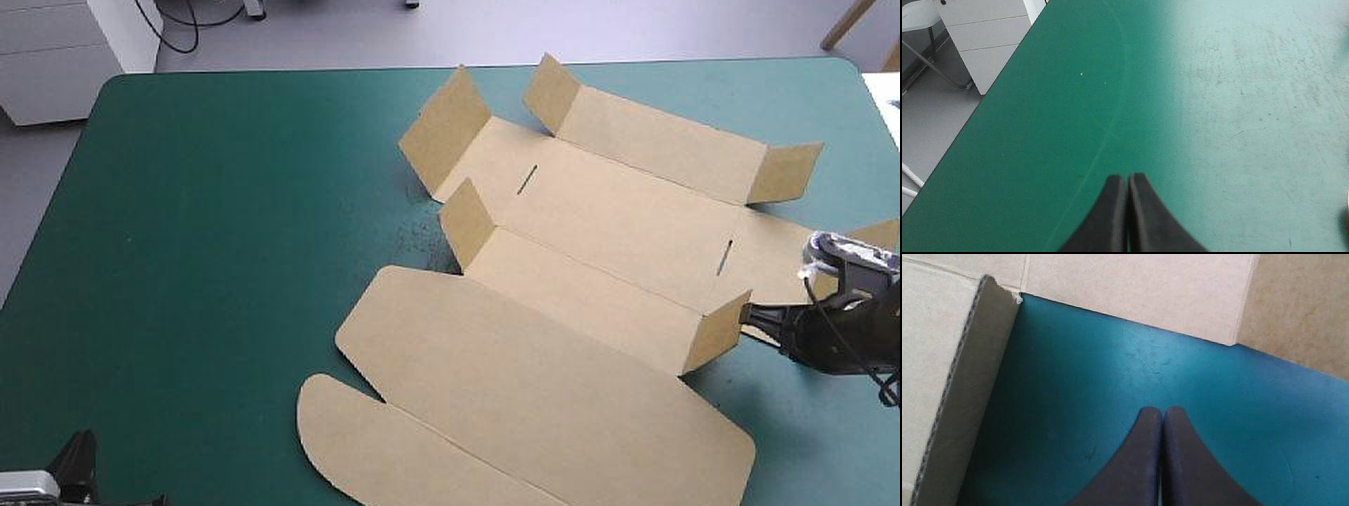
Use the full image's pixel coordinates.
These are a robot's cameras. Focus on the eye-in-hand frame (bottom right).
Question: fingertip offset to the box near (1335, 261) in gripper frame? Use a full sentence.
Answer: The hand-frame displacement from the fingertips to the box near (1335, 261) is 0.056 metres right, 0.049 metres up and 0.025 metres forward.

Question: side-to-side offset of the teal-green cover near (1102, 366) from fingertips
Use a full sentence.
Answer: The off-center distance of the teal-green cover near (1102, 366) from the gripper centerline is 0.027 metres left.

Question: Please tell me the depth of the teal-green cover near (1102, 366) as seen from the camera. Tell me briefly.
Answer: The teal-green cover near (1102, 366) sits 0.182 metres from the camera.

